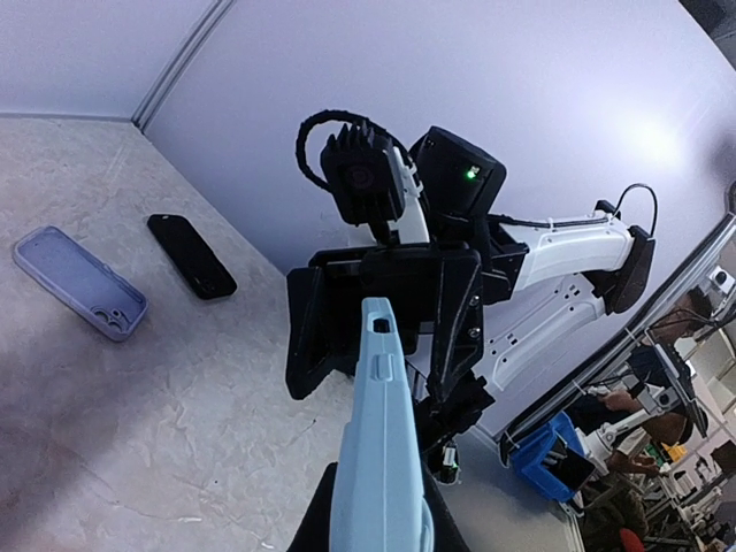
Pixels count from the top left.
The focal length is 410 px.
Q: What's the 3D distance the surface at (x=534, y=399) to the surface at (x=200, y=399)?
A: 64.2 centimeters
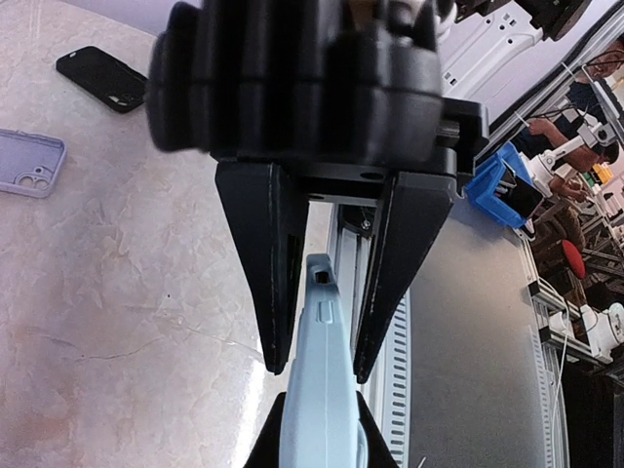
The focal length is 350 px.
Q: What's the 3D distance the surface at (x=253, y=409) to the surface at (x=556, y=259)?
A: 276.1 centimeters
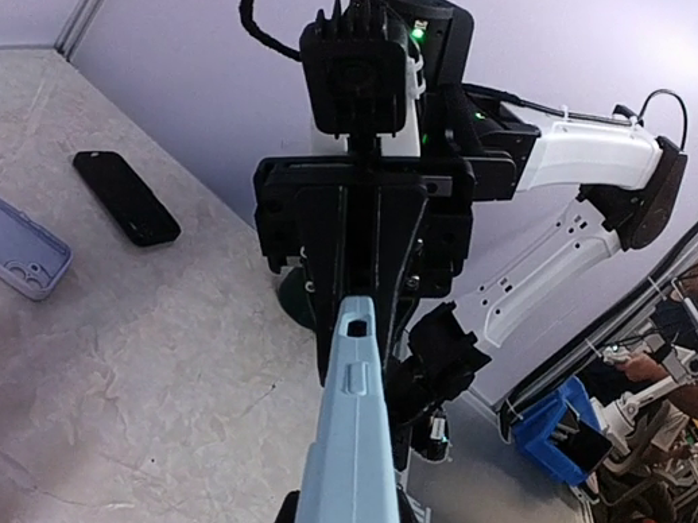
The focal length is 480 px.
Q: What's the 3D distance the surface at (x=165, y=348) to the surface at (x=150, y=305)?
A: 5.0 centimeters
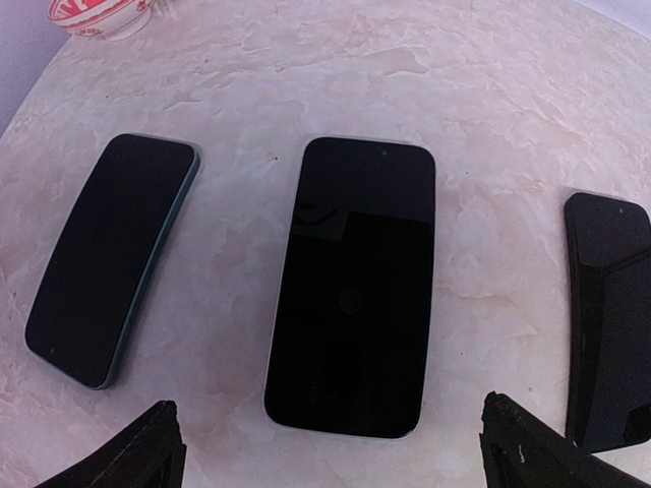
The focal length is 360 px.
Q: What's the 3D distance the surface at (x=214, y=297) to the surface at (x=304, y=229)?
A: 5.6 centimeters
